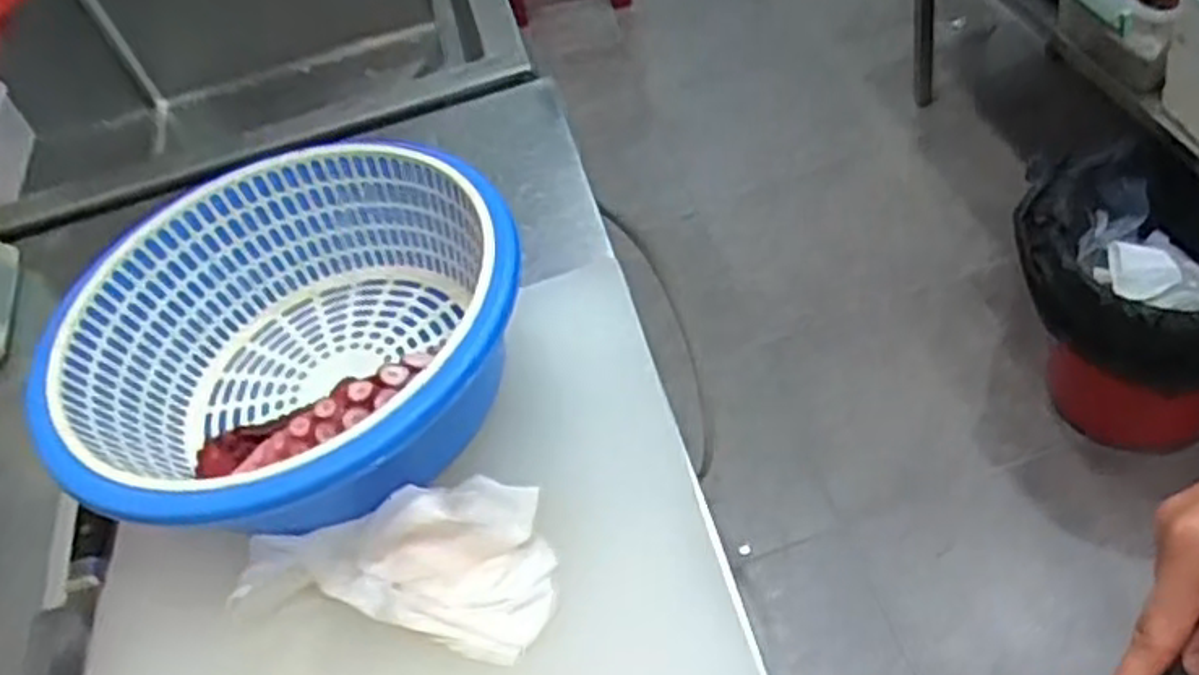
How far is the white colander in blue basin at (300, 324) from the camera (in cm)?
60.1
